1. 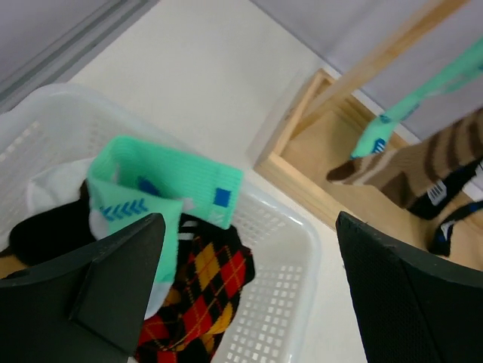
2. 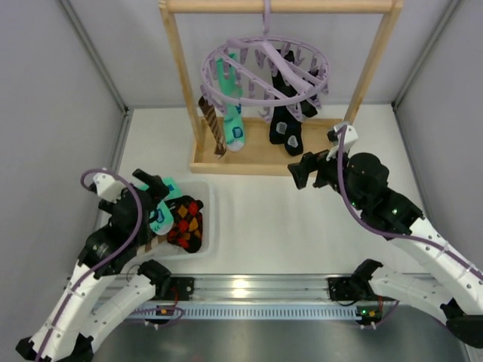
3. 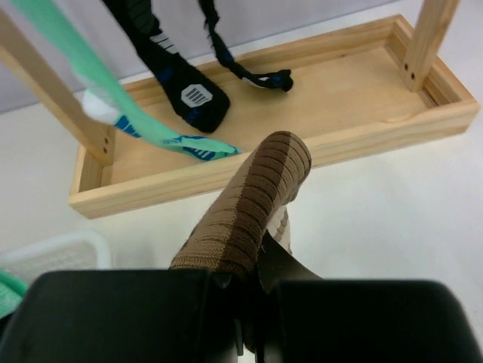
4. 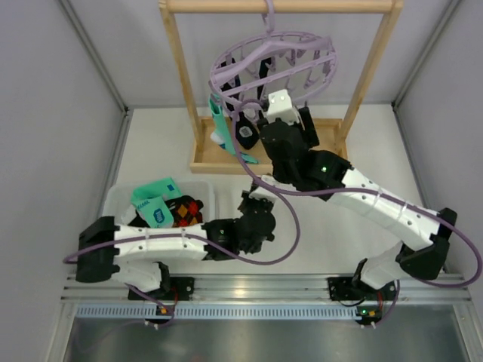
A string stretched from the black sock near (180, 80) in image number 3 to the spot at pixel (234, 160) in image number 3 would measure 195 millimeters.
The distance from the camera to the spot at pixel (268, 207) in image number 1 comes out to 344 millimeters.
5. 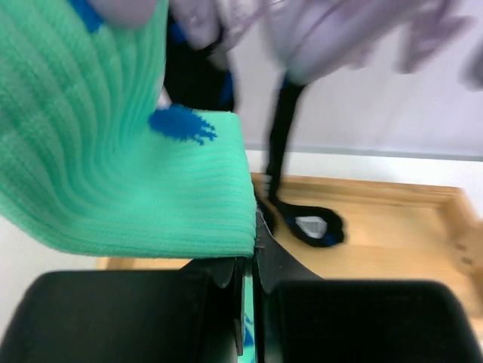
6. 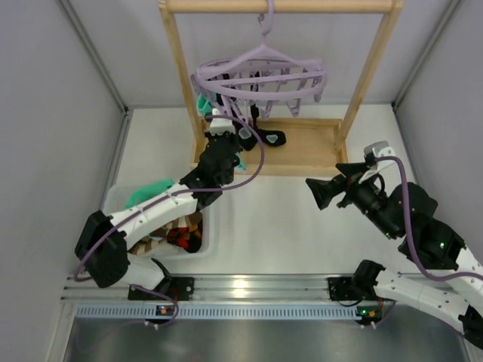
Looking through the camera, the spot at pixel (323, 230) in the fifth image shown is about 458 millimeters away.
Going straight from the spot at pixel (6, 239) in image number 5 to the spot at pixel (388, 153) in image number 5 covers 722 millimeters.
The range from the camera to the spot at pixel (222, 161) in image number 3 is 397 millimeters.
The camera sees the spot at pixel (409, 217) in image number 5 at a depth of 522 millimeters.
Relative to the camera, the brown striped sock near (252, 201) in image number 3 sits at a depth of 99 millimeters.
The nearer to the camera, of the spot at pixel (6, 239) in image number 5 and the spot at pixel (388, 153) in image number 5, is the spot at pixel (6, 239) in image number 5.
